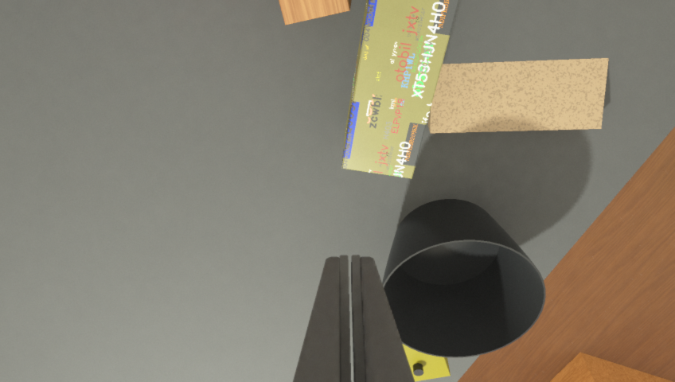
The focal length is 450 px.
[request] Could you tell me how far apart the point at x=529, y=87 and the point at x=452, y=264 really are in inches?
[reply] About 7.0 inches
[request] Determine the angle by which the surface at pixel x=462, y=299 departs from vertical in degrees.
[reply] About 13 degrees
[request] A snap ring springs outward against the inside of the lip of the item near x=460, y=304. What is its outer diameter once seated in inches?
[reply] About 5.0 inches
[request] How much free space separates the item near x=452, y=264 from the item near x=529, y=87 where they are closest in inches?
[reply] About 2.6 inches
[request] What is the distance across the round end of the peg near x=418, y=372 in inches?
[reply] About 0.4 inches
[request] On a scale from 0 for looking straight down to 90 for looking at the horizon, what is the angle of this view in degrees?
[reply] About 32 degrees
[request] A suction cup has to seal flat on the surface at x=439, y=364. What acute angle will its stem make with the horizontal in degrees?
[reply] About 90 degrees
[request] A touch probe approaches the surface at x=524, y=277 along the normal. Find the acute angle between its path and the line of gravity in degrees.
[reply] About 78 degrees
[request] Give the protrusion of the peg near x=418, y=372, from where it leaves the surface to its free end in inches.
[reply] About 0.3 inches
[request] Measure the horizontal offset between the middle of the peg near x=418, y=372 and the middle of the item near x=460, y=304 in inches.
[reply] About 4.8 inches
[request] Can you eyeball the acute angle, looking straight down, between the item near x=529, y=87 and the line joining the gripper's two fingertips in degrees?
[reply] About 2 degrees
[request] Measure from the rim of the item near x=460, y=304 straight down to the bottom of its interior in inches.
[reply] About 2.9 inches
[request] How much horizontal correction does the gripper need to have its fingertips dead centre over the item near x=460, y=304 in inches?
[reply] About 8.4 inches
